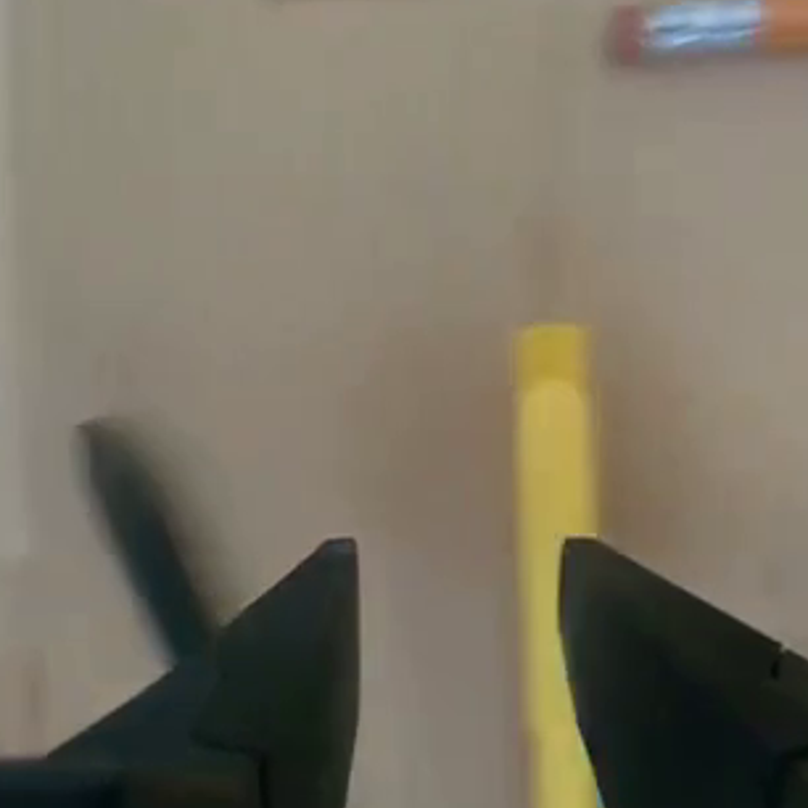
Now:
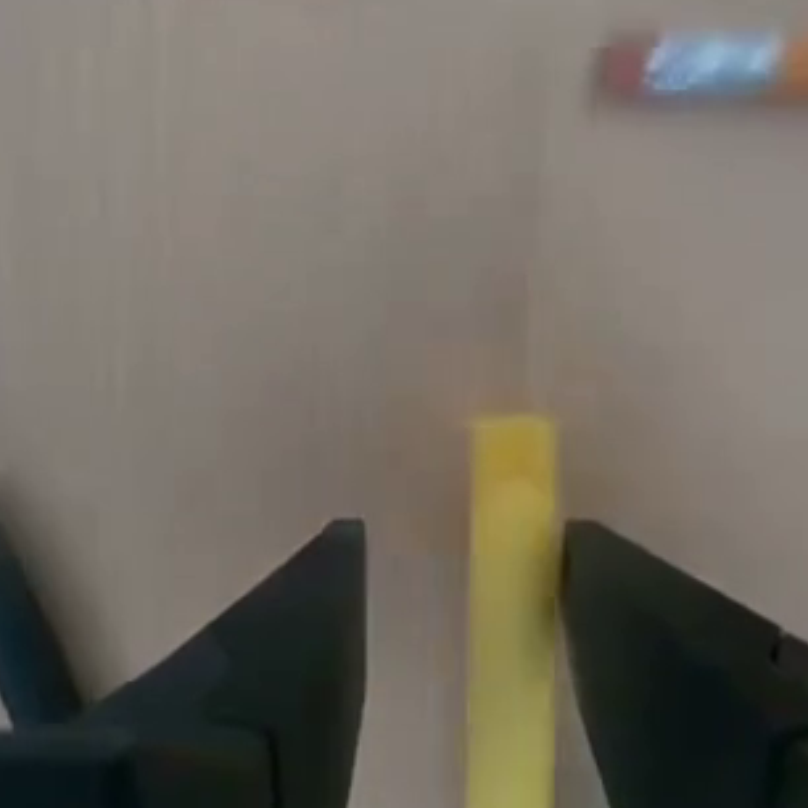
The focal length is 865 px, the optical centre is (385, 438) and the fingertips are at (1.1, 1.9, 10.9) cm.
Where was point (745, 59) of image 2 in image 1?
[732, 22]
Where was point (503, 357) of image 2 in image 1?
[537, 282]
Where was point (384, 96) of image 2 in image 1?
[433, 77]
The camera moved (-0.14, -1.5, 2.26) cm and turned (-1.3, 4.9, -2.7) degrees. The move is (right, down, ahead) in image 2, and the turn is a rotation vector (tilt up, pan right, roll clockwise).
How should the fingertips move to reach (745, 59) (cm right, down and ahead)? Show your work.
Same point in image 1: (732, 22)
Lens distortion: small
Without the rotation = (732, 22) rotated by (1.3, -4.9, 2.7) degrees = (671, 26)
Disparity in x = 671 - 745 = -74 px
Pixels from centre = 671 - 385 = 286 px
Depth = (focal length * move right - pixels from centre * move ahead) / disparity = (865 * (-0.14) - 286 * 2.26) / (-74) = (-121.1 - 646.36) / (-74) = -767.46 / (-74) = 10.4 cm
Right of the camera = (x - centre x) * depth / focal length = (745 - 385) * 10.4 / 865 = 4.3 cm
Down from the camera = (y - centre y) * depth / focal length = (59 - 438) * 10.4 / 865 = -4.6 cm
From the fingertips = (right, down, depth) - fingertips = (4.3, -4.6, 10.4) - (1.1, 1.9, 10.9) = (3.2, -6.5, -0.5) cm
Between the fingers? no
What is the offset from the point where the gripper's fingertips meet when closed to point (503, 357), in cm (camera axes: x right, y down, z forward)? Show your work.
Same point in image 1: (537, 282)
Lens distortion: small
Without the rotation = (537, 282) rotated by (1.3, -4.9, 2.7) degrees = (470, 269)
Disparity in y = 269 - 357 = -88 px
Pixels from centre = 269 - 438 = -169 px
Depth = (focal length * move down - pixels from centre * move ahead) / disparity = (865 * (-1.5) - (-169) * 2.26) / (-88) = (-1297.5 - (-381.94)) / (-88) = -915.56 / (-88) = 10.4 cm
Right of the camera = (x - centre x) * depth / focal length = (503 - 385) * 10.4 / 865 = 1.4 cm
Down from the camera = (y - centre y) * depth / focal length = (357 - 438) * 10.4 / 865 = -1.0 cm
From the fingertips = (right, down, depth) - fingertips = (1.4, -1.0, 10.4) - (1.1, 1.9, 10.9) = (0.3, -2.9, -0.5) cm
Between the fingers? no
